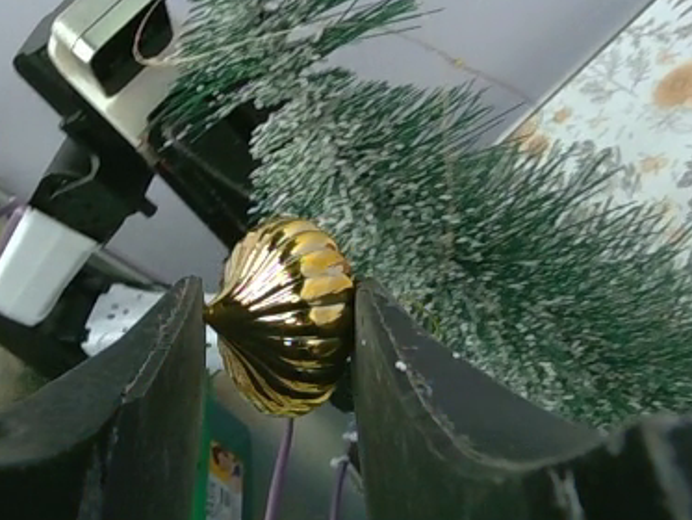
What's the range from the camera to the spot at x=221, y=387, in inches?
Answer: The spot at x=221, y=387 is at a depth of 29.5 in.
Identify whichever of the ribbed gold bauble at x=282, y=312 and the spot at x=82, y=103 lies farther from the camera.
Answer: Comparing the ribbed gold bauble at x=282, y=312 with the spot at x=82, y=103, the object at greater depth is the spot at x=82, y=103.
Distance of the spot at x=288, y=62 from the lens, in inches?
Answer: Relative to the camera, the spot at x=288, y=62 sits at a depth of 8.2 in.
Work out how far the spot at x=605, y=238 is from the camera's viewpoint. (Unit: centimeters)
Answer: The spot at x=605, y=238 appears at a camera distance of 24.9 cm.
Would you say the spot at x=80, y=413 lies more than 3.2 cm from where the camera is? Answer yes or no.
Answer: yes
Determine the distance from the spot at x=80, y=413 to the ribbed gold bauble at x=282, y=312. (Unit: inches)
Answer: The ribbed gold bauble at x=282, y=312 lies at a distance from the spot at x=80, y=413 of about 2.4 in.
